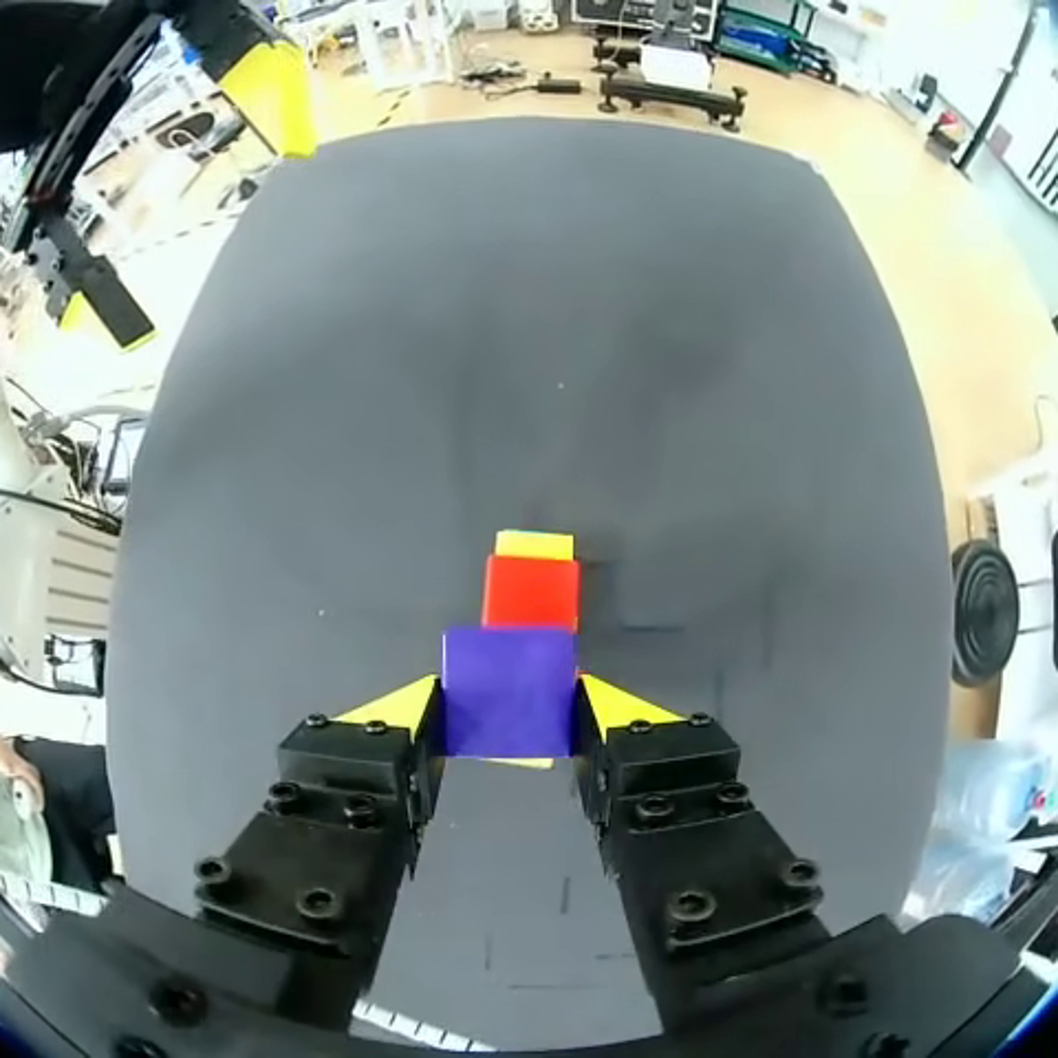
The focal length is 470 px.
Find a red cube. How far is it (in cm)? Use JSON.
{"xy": [534, 594], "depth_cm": 14.7}
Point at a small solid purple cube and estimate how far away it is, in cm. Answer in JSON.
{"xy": [508, 677], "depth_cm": 9.8}
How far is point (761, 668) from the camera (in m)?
0.243
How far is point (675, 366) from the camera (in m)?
0.295
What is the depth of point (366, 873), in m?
0.043
